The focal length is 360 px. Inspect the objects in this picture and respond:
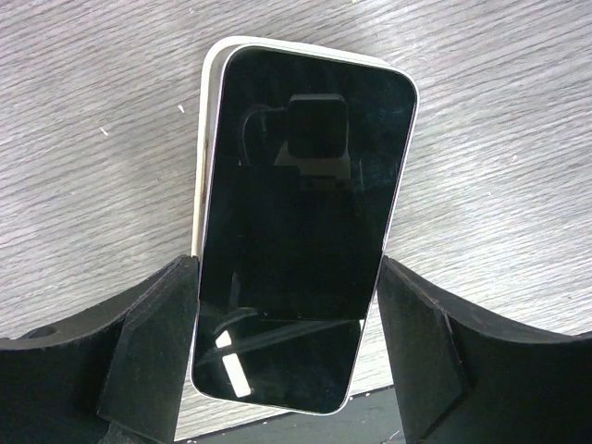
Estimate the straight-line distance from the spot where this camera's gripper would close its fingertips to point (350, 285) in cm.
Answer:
2.6

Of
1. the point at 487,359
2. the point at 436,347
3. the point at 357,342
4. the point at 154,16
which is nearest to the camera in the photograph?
the point at 487,359

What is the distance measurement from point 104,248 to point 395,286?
13.3cm

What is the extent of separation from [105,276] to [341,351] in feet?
0.39

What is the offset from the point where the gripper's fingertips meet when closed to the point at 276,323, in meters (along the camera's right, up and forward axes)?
(-0.005, -0.024, 0.004)

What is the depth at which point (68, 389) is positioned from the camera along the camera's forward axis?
0.200ft

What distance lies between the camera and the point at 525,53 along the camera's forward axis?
14.2 cm

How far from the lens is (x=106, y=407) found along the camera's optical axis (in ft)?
0.24

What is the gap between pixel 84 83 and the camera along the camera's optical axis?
14.4 centimetres

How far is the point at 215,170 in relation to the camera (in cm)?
13.6

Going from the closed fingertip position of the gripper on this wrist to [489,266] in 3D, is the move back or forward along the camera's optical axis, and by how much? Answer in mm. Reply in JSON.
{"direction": "forward", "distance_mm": 26}

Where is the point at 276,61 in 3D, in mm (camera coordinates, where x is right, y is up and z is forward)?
(-7, 56, 124)

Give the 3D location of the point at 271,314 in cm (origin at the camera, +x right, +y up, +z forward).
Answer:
(-1.1, -3.8, 15.2)

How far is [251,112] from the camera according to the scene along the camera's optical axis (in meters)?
0.13

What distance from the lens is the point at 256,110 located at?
129mm

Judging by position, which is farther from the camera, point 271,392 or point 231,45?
point 271,392

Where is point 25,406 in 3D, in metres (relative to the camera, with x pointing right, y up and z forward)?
(-0.042, -0.028, 0.055)

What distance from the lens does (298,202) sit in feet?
0.46

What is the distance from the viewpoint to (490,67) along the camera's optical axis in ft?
0.47

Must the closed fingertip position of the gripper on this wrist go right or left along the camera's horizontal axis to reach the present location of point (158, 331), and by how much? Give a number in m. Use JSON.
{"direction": "left", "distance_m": 0.035}

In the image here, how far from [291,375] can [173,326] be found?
0.07 meters

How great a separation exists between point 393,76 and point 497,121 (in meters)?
0.06

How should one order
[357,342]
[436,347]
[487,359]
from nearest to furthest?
1. [487,359]
2. [436,347]
3. [357,342]

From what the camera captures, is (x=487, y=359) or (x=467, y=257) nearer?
(x=487, y=359)

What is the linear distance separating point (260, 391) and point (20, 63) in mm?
167
